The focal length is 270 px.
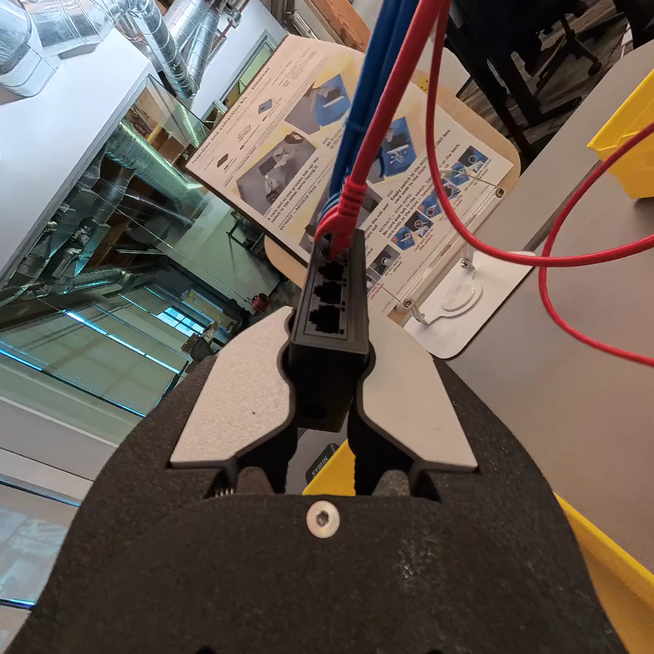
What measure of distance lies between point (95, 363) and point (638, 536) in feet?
17.15

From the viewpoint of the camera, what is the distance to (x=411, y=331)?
1.835 feet

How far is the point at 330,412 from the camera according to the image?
104 millimetres

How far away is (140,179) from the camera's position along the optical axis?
4.14m

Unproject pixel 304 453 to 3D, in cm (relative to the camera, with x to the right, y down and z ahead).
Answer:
(-4.8, 27.4, 59.6)

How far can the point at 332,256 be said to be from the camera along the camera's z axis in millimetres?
113

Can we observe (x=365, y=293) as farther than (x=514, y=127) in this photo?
No

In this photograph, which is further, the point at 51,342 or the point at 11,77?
the point at 51,342

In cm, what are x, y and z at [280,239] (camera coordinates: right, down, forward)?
(-6.7, -12.6, 39.5)

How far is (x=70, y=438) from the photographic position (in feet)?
7.97

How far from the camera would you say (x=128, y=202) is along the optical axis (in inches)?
176.35

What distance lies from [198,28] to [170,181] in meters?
2.54

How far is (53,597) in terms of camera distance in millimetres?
43

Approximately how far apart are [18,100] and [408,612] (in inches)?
128.67

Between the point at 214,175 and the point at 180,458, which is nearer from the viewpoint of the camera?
the point at 180,458

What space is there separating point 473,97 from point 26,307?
266.51 inches

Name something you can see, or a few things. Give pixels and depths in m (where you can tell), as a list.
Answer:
- black rectangular plastic ethernet switch [330, 318]: 0.095 m
- printed instruction board [293, 155]: 0.401 m
- grey table [566, 354]: 0.320 m
- red ethernet cord [348, 208]

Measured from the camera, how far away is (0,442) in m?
2.30
